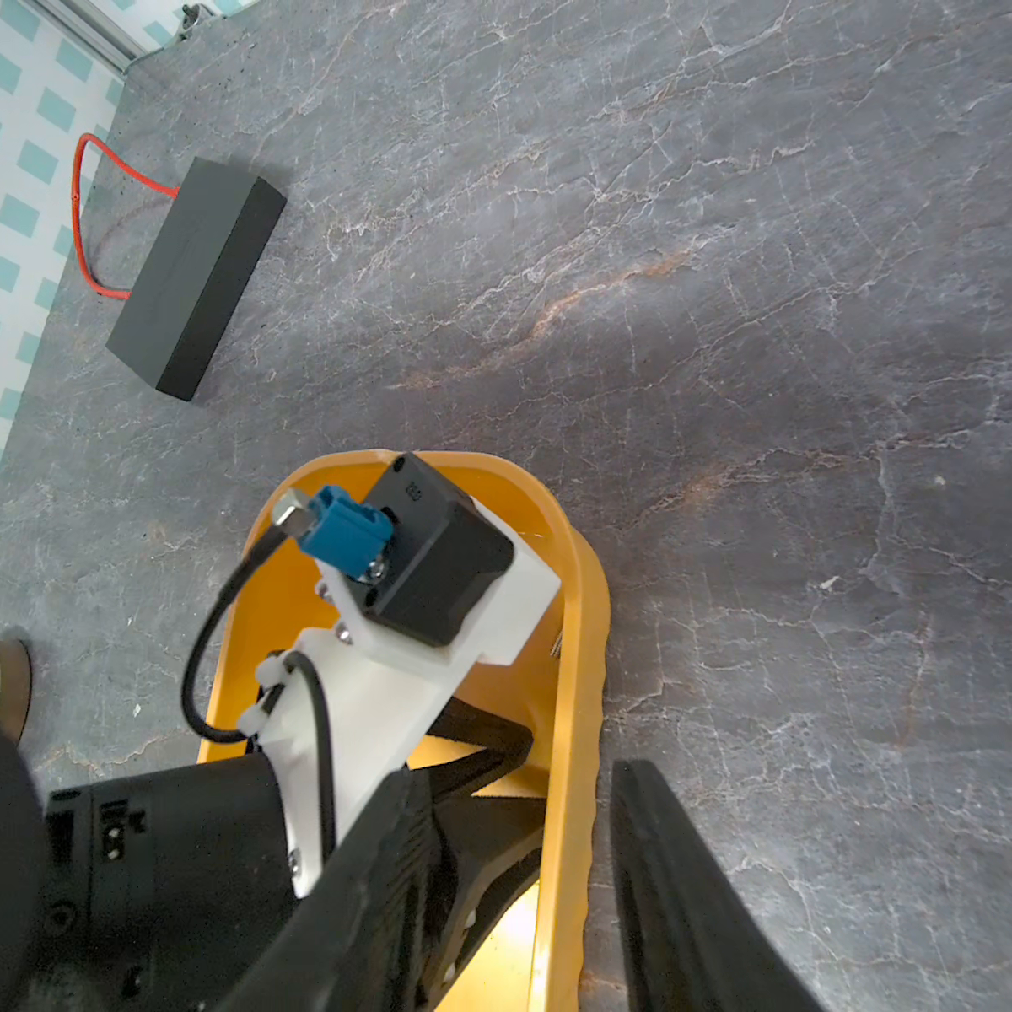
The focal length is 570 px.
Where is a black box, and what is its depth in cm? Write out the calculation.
Location: (224, 212)
Edges: (144, 379), (244, 171)
Span in the image = √((244 - 144)² + (379 - 171)²) = 231 px
Real span ≈ 15.9 cm
Depth = focal length · real span / span in the image = 570 · 15.9 / 231 = 39.2 cm
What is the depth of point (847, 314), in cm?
22.2
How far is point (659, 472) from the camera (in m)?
0.24
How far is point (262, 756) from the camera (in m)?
0.16
